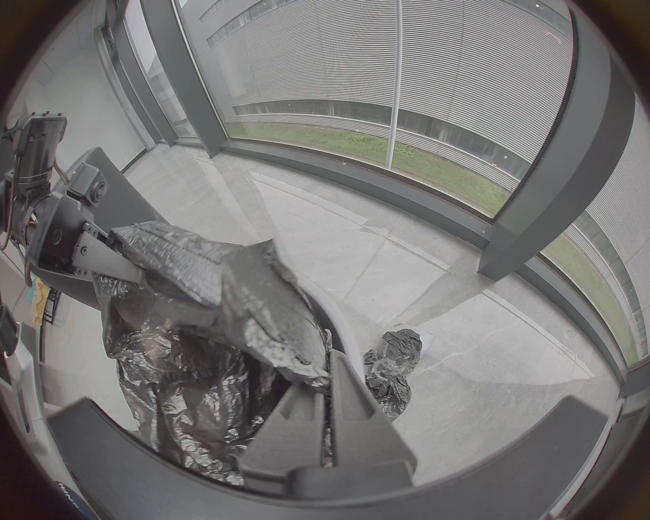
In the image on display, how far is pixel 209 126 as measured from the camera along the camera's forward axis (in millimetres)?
766

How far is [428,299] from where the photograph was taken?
1.198ft

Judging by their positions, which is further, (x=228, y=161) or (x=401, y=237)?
(x=228, y=161)

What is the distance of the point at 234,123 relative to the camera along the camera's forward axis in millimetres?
760

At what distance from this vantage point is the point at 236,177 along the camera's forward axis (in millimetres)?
721

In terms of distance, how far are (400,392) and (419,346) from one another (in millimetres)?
83

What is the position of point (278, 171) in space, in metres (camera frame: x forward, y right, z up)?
(0.683, -0.199, 0.376)

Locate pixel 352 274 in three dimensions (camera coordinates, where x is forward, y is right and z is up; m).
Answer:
(0.421, 0.066, -0.033)

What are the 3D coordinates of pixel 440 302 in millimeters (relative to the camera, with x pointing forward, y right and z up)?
(357, 267, -96)

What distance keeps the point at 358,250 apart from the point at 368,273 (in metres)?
0.070

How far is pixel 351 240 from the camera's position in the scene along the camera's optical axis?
468 millimetres

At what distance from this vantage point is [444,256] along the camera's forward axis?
0.408 m

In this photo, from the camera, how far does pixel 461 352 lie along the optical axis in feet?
0.973

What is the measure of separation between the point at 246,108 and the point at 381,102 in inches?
26.19

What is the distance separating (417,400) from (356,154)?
70.8cm

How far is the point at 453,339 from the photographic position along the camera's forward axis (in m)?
0.313

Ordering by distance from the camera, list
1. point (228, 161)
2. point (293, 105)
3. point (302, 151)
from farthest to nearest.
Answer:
point (228, 161)
point (302, 151)
point (293, 105)

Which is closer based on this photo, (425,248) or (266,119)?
(425,248)

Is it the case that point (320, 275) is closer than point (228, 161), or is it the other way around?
point (320, 275)

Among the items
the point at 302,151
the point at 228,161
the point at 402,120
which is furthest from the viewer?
the point at 228,161

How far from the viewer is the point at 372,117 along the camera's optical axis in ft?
1.359

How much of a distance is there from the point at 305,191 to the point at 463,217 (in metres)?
0.507

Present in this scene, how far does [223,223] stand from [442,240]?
2.339 feet
